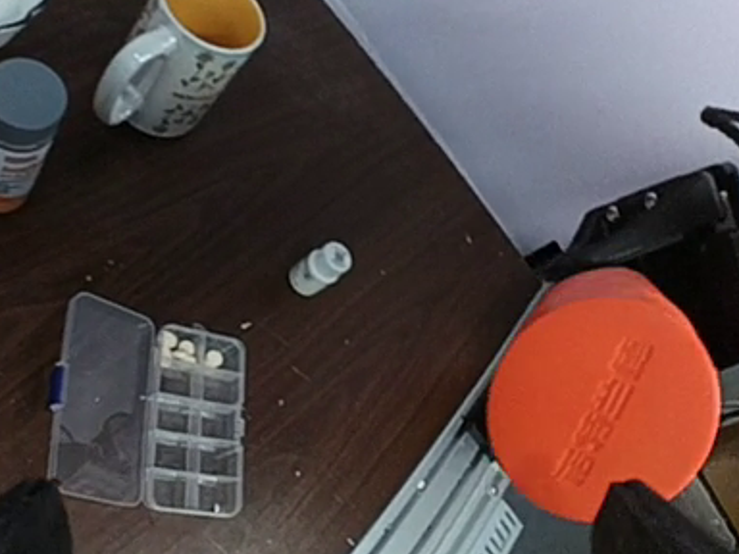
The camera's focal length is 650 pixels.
Operator: First claim: the orange cap at (607, 387) is closer to the camera than the small white bottle at (330, 262). Second claim: the small white bottle at (330, 262) is closer to the camera than the orange cap at (607, 387). Which should be rejected, the second claim or the first claim?
1: the second claim 2: the first claim
Robot: 1
Operator: Claim one: the small white bottle at (330, 262) sits left of the orange cap at (607, 387). Claim two: the small white bottle at (330, 262) sits right of the orange cap at (607, 387). Which claim is false, the first claim or the second claim?
1: the first claim 2: the second claim
Robot: 2
Operator: If a caption for this image read 'the orange cap at (607, 387) is on the left, the small white bottle at (330, 262) is on the right', would the caption contain an error?
1: yes 2: no
Robot: 1
